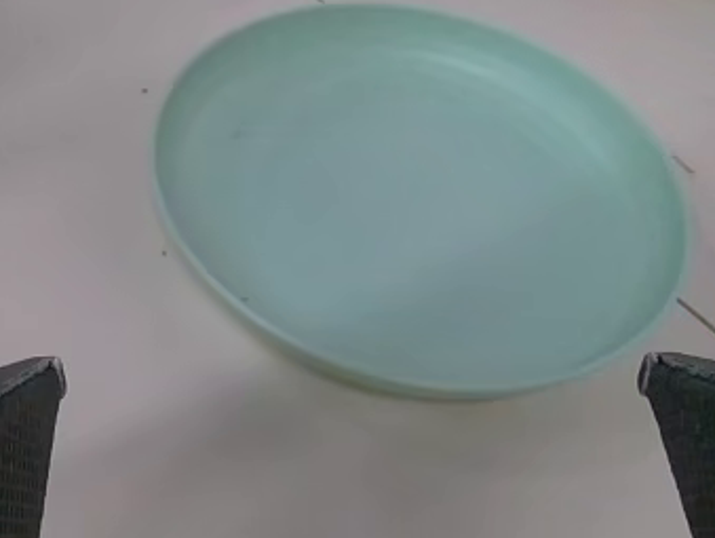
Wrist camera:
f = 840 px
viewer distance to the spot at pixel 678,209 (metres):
0.324
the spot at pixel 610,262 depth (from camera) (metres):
0.319
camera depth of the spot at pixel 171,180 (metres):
0.286
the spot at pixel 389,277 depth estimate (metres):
0.293
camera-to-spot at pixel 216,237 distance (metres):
0.281
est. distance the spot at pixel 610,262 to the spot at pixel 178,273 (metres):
0.156
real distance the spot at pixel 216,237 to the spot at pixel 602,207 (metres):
0.153
